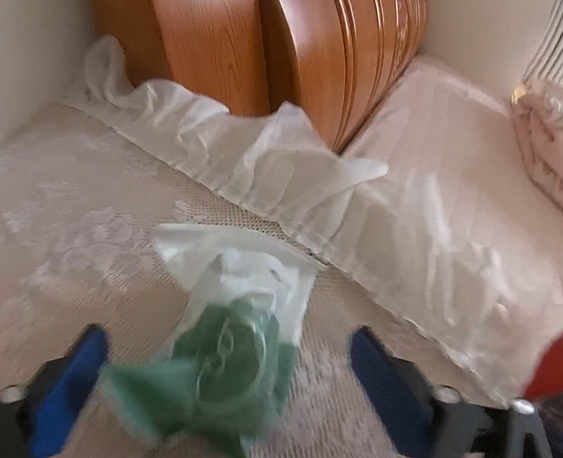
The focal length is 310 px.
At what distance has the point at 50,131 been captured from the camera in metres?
0.211

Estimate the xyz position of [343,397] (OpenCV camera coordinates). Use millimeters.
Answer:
(32, 78, 131)

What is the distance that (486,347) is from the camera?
15.0 cm

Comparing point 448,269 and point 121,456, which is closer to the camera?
point 121,456

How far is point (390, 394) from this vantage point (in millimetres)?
82

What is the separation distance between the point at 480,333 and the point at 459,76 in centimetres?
147.6

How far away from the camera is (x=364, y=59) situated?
0.491 metres

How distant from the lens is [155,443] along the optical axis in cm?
10.5

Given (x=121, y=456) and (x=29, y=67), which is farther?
(x=29, y=67)

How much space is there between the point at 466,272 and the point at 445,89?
1157mm

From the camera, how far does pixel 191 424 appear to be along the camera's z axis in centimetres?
9.0

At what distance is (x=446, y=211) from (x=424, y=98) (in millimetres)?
505

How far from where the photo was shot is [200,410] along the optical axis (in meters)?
0.090

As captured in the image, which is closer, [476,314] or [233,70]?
[476,314]

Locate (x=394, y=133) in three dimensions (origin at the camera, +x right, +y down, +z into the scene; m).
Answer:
(0.307, -0.252, 0.767)

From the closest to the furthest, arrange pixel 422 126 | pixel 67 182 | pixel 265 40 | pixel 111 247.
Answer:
pixel 111 247, pixel 67 182, pixel 265 40, pixel 422 126

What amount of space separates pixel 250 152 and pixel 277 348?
12.8cm

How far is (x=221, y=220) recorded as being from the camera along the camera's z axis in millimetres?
173

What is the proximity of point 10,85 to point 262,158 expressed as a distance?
246 mm

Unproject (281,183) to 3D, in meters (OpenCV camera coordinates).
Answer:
(0.000, -0.027, 0.184)

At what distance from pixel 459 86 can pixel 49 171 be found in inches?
56.52

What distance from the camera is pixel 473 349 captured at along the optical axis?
14.9cm

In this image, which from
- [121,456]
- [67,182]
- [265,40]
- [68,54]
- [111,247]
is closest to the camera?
[121,456]
